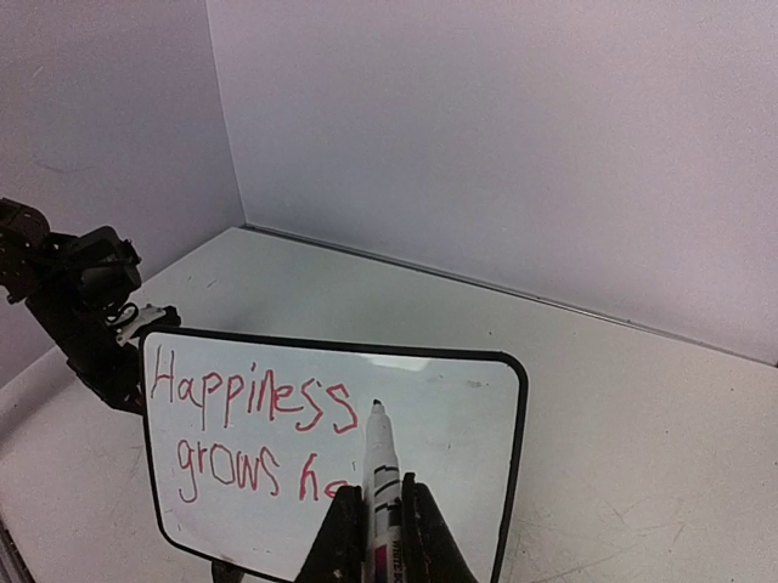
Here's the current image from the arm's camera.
how far ahead along the gripper direction is the board at (255, 419)
Answer in a sentence.
Answer:
For the fingertips to be even with the board at (255, 419), the arm must advance 151 millimetres.
Report fingertip-to-marker at (382, 485) range. Answer in a sentence.
Answer:
The distance separating the marker at (382, 485) from the fingertips is 8 millimetres.
